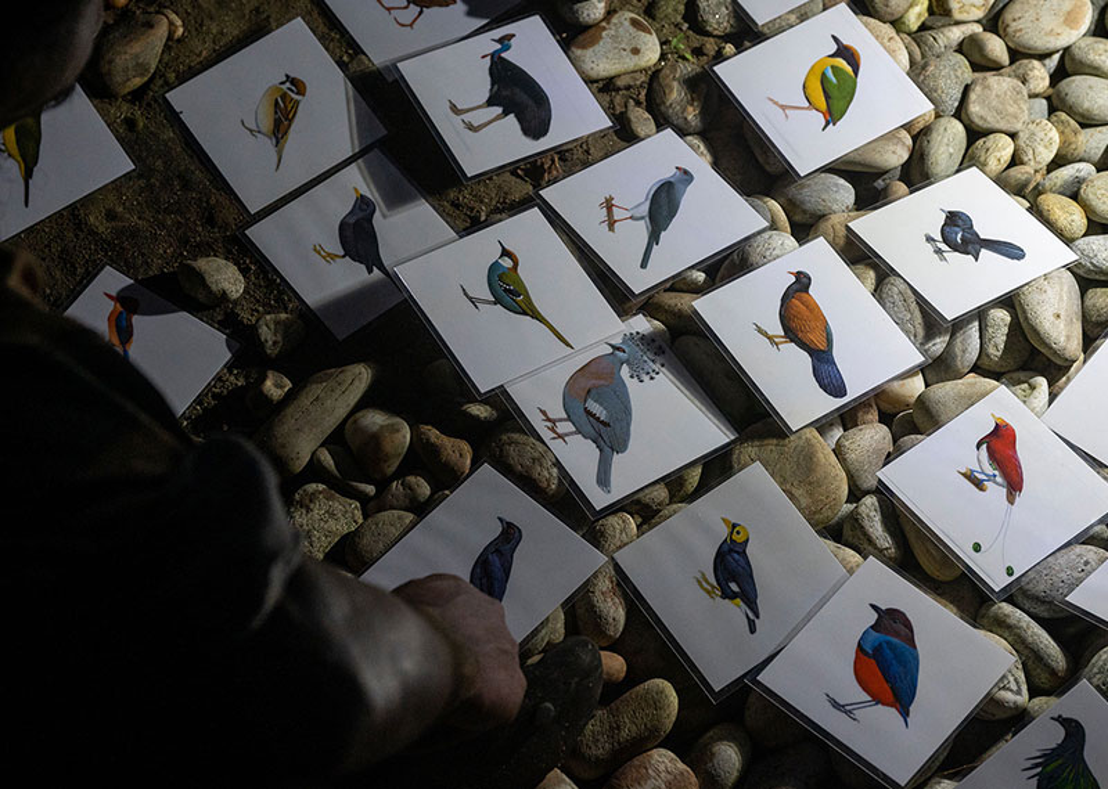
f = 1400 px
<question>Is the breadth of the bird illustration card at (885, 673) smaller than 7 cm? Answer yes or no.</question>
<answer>No</answer>
